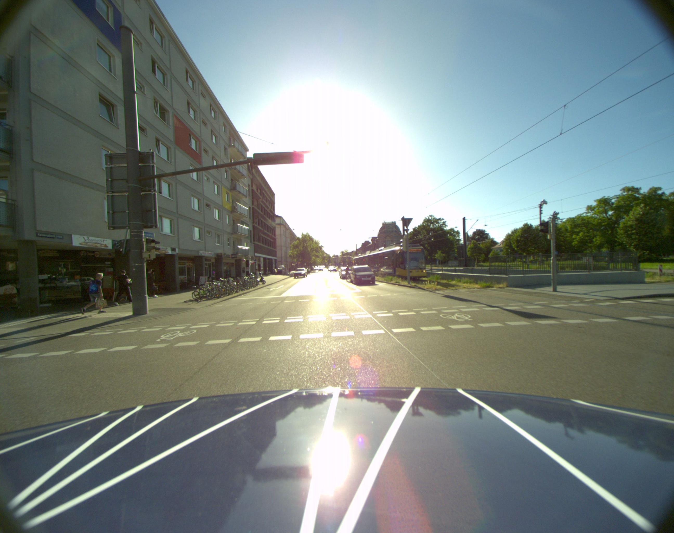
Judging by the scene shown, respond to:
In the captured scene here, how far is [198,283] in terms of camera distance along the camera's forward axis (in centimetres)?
2381

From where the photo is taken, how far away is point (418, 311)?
810cm

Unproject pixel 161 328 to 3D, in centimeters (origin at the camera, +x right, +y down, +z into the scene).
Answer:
(-584, 195, 783)

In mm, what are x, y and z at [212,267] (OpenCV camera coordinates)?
(-15956, -216, 29925)

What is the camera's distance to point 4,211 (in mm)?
8886

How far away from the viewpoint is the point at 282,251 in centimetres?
7329

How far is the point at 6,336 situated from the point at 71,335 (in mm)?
2202

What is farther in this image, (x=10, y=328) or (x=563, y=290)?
(x=563, y=290)

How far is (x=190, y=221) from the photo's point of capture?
20795 millimetres

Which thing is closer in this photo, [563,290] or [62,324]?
[62,324]

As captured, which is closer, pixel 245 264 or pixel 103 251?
pixel 103 251

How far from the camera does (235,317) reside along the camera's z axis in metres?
8.99

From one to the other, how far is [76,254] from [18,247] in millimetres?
2961

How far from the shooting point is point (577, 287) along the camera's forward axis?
11432mm

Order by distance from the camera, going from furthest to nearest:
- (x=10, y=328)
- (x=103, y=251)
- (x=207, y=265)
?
(x=207, y=265), (x=103, y=251), (x=10, y=328)

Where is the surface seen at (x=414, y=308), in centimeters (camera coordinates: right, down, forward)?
(286, 146, 884)

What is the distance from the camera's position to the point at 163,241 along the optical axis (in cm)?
1710

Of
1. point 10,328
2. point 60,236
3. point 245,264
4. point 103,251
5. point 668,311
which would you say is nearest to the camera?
point 668,311

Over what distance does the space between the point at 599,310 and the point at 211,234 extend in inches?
1100

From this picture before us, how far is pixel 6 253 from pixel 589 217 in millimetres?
97504

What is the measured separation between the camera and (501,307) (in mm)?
8304

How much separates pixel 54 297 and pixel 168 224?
25.7ft

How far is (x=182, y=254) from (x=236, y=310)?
12.8 metres
